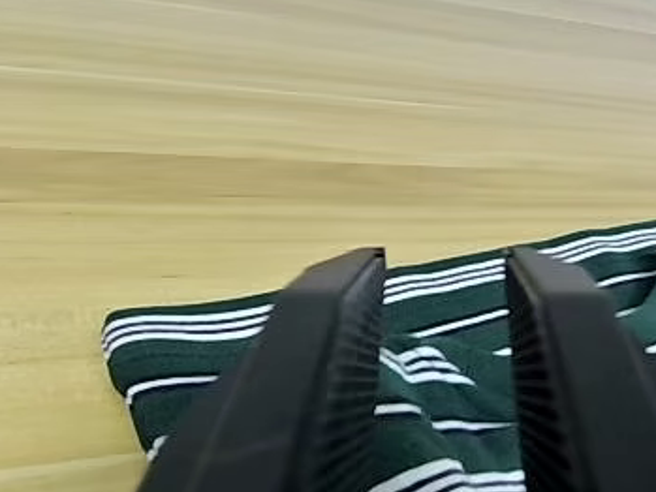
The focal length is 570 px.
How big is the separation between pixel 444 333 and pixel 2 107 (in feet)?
0.616

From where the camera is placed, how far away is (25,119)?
0.236m

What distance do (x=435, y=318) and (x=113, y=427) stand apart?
92mm

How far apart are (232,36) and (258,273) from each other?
183mm

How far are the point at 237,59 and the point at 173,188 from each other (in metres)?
0.114

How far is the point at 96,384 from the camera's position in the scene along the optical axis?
0.520 feet

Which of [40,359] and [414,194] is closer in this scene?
[40,359]

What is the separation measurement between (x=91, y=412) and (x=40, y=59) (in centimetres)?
18.2

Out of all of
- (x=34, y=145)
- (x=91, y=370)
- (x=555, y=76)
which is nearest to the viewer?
(x=91, y=370)

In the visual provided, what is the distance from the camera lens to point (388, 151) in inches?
10.28

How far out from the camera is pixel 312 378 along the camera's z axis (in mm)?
65

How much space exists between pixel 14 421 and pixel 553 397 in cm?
13.3

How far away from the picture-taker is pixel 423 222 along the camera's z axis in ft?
0.736

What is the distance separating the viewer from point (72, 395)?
0.156 metres

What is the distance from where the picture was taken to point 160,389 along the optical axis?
0.502ft

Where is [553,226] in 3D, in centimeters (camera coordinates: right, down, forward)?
(9.6, -0.8, 23.2)

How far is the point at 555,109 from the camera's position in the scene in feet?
1.066

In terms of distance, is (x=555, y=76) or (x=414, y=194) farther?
(x=555, y=76)

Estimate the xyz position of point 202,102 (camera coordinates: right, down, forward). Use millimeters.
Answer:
(-55, -65, 266)

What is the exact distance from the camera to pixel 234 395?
0.215ft

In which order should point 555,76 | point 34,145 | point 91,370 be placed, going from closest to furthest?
point 91,370, point 34,145, point 555,76

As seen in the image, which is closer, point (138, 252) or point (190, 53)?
point (138, 252)

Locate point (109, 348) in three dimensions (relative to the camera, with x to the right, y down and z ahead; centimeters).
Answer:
(-5.5, 2.6, 16.2)
